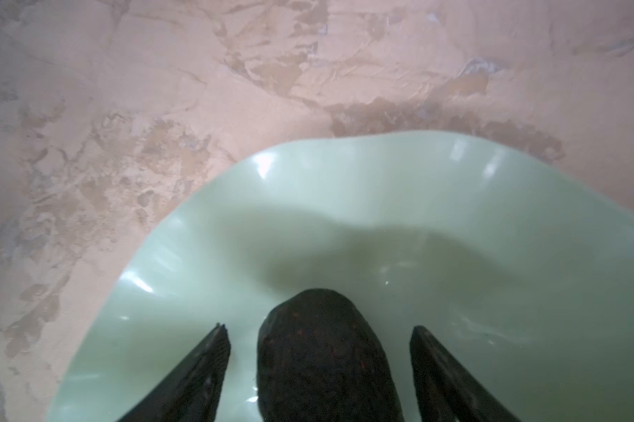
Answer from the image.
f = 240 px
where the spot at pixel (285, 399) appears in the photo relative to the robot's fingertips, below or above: Below.
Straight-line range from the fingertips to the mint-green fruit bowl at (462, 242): 6.9 cm.
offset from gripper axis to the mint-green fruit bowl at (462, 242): Right 5.8 cm, up 3.3 cm.
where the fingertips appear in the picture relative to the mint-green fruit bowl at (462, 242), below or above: Below.
